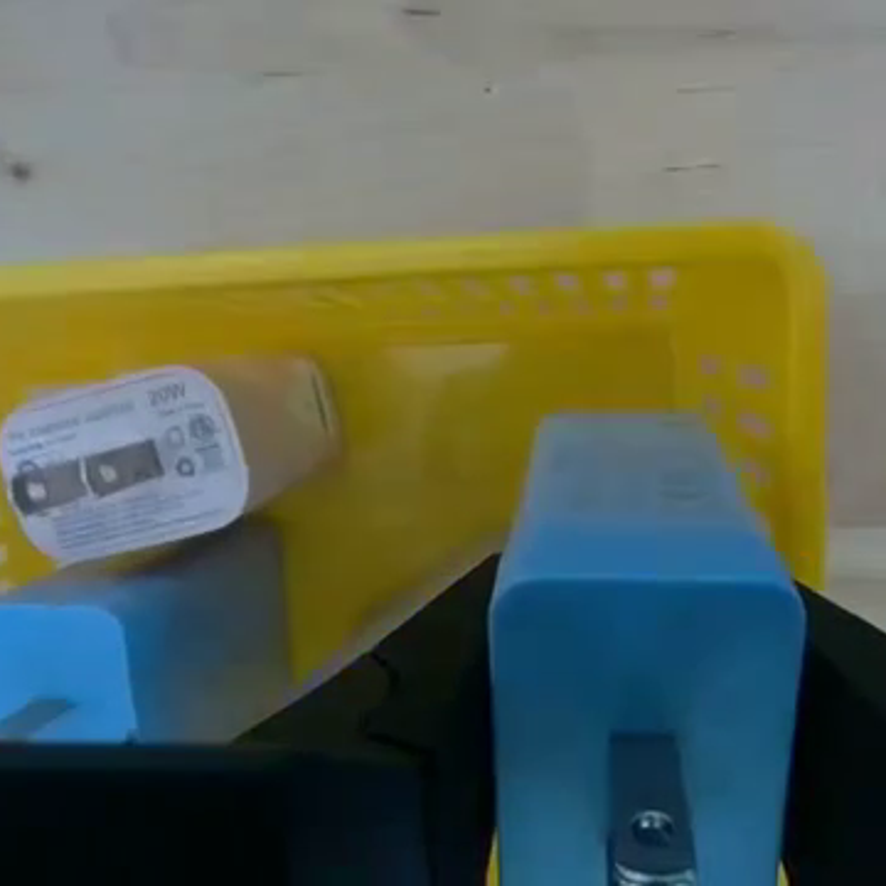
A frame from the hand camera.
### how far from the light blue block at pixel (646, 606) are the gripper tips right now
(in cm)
4.0cm away.

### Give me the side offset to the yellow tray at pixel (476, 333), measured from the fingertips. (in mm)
From here, 24mm to the left.

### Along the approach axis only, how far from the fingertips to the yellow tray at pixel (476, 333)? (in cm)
Around 5.9cm to go.

